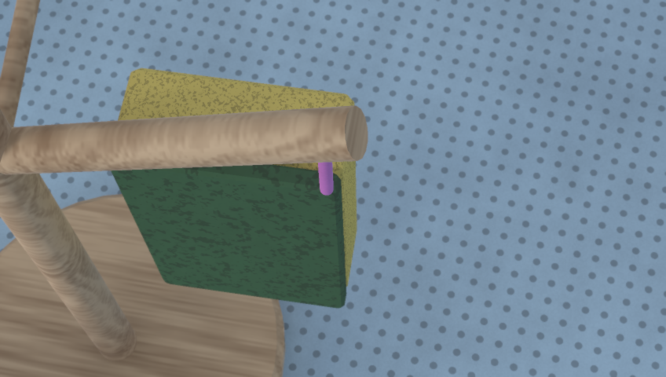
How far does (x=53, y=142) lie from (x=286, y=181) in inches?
2.44

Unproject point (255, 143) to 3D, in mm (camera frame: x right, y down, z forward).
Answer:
(-19, -11, 270)

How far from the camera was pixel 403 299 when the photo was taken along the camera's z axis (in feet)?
1.645

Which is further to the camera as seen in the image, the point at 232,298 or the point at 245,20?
the point at 245,20

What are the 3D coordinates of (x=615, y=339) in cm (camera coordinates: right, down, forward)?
(12.3, 6.6, 49.2)

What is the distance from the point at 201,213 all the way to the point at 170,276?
2.49 inches

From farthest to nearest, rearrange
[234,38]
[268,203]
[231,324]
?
[234,38]
[231,324]
[268,203]

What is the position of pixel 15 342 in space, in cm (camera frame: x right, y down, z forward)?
(-13.6, 6.6, 48.2)

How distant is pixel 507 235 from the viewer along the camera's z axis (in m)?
0.513

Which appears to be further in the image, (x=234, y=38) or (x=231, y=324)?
(x=234, y=38)

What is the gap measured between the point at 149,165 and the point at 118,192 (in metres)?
0.245

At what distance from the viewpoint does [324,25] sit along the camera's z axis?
56.2cm

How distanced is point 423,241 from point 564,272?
2.53 inches

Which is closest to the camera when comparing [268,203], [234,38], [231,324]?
[268,203]

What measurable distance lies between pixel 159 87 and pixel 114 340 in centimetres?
17.4

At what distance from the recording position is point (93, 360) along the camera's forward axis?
478mm

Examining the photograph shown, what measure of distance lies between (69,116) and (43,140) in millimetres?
251

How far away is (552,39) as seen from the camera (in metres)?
0.556

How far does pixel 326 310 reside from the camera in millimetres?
500

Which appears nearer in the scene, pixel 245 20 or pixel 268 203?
pixel 268 203

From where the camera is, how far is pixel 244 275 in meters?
0.368

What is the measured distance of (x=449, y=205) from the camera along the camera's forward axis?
0.520 metres

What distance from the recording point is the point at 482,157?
530 mm
